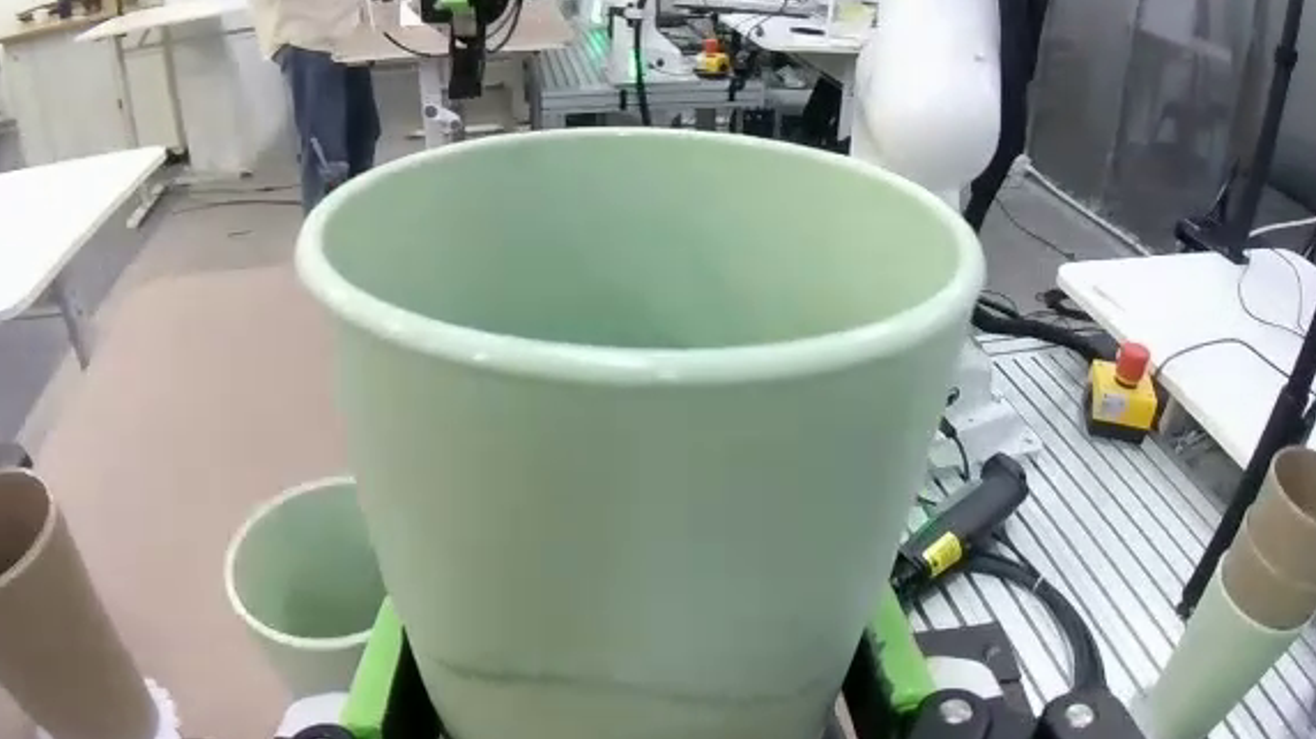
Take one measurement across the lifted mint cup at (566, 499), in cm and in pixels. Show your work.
Physical size ≈ 5.9 cm
Opposite edges: (362, 499), (912, 499)
Size in pixels = 912 - 362 = 550 px
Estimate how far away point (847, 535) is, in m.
0.079
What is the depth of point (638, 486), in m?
0.068
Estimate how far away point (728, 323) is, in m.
0.128
